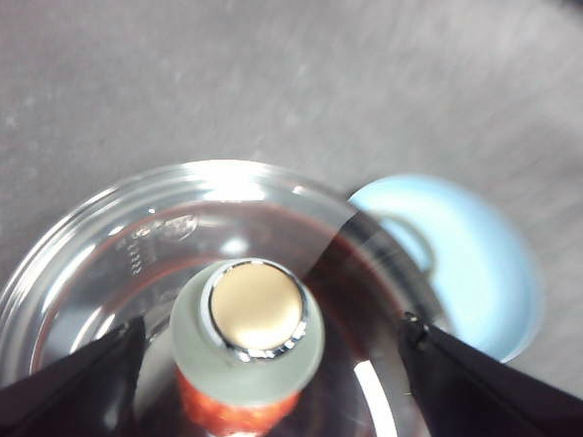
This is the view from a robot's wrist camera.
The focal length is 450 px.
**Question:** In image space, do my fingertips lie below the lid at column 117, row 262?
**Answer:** yes

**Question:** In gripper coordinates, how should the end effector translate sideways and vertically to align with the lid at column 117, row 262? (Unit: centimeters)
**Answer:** 9.6 centimetres left, 3.9 centimetres down

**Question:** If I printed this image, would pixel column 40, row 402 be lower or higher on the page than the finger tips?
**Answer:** lower

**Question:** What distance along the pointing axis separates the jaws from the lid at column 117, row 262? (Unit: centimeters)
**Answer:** 14.0 centimetres

